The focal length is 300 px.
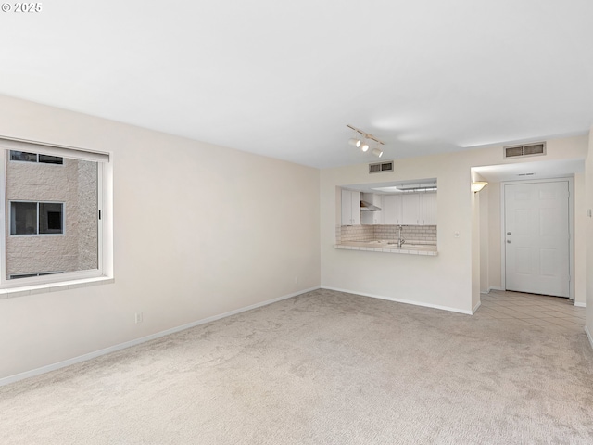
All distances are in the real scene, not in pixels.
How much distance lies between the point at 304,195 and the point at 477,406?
4.35 meters

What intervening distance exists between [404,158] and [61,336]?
522cm

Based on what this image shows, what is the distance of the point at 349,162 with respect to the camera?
224 inches

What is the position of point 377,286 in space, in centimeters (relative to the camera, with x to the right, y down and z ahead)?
(151, 120, 570)

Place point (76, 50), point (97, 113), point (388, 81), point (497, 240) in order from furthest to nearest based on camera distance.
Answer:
point (497, 240) → point (97, 113) → point (388, 81) → point (76, 50)

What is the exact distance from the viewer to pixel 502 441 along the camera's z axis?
1953 millimetres

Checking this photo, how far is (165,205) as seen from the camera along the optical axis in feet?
12.5

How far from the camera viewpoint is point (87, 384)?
2.66m

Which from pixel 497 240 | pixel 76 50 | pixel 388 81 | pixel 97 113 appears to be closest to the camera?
pixel 76 50

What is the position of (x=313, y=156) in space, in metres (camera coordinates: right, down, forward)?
(0.29, -1.12, 5.15)

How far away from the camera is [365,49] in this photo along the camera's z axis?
1956 millimetres

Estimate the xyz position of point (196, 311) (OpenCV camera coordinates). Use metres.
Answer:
(-1.36, 1.20, 4.15)

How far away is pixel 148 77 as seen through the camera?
92.5 inches

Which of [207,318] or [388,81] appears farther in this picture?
[207,318]

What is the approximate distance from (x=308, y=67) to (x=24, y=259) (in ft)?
10.4

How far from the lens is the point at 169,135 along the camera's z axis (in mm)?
3844

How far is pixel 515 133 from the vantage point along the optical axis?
3.81 metres

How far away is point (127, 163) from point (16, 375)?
224cm

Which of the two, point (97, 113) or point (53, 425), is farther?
point (97, 113)

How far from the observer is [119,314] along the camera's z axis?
11.1 ft

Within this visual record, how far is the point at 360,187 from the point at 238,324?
368cm

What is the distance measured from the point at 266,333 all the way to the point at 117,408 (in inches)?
72.4

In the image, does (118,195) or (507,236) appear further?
(507,236)
